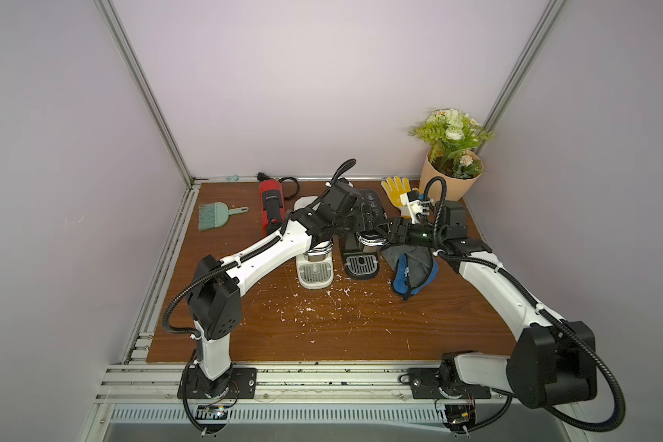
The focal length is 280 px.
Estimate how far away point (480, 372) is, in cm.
56.5
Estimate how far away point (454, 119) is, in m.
0.95
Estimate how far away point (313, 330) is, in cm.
83.5
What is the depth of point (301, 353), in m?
0.80
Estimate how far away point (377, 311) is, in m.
0.87
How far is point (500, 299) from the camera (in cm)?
49.4
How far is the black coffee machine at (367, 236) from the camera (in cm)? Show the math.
Actual size ~ 29.5 cm
Edges: (354, 279), (380, 193)
Size in the image = sqrt((380 - 354)**2 + (279 - 193)**2) = 90 px
Distance from the camera = focal length * actual size / size in the image = 280 * 29.5 / 90 = 91.8 cm
